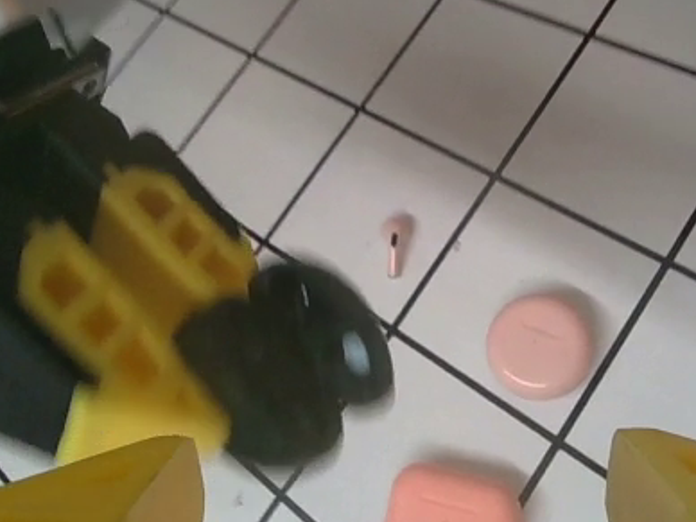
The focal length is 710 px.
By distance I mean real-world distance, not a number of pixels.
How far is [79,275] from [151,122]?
1.167 ft

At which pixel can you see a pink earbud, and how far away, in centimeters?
(395,241), 37.8 centimeters

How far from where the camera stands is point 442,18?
431mm

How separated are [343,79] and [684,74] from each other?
20.0 centimetres

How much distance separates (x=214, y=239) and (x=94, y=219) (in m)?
0.031

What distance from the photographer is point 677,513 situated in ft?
0.235

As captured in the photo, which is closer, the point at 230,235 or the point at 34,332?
the point at 34,332

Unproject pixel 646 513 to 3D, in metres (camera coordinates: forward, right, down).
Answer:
(0.080, 0.034, 0.029)

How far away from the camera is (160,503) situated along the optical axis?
83mm

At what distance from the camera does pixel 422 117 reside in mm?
412

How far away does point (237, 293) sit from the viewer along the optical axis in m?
0.189

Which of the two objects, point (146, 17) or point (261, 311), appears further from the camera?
point (146, 17)

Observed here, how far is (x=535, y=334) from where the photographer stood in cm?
32.6

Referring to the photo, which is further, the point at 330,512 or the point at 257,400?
the point at 330,512

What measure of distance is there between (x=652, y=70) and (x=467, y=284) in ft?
0.503

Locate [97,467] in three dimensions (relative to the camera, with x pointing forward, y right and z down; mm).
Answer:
(84, -29, 23)

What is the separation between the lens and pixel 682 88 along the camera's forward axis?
0.357 meters

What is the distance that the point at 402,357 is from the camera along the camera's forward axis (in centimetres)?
36.8
